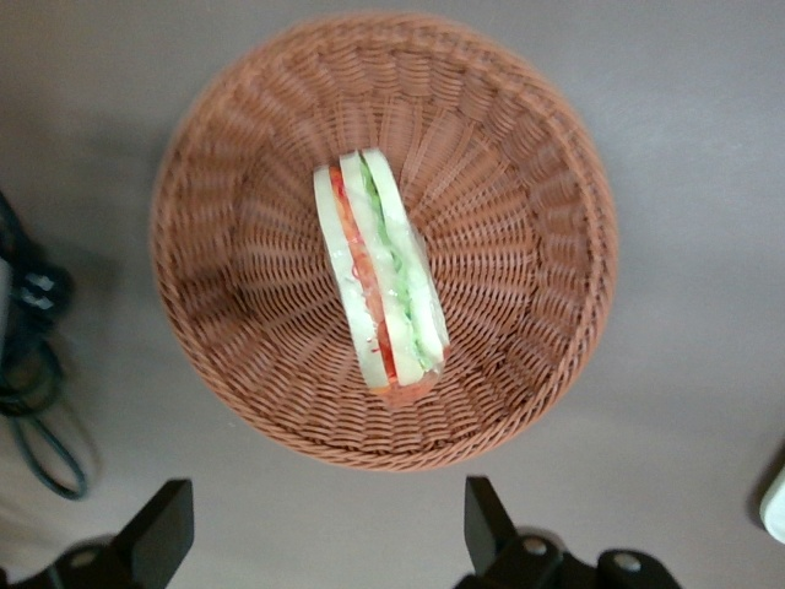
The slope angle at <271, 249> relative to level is 11 deg.
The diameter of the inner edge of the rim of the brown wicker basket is 27.3 centimetres.
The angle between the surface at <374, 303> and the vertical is 56 deg.
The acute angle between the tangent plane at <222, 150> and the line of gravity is 39 deg.
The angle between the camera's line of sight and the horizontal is 72 deg.
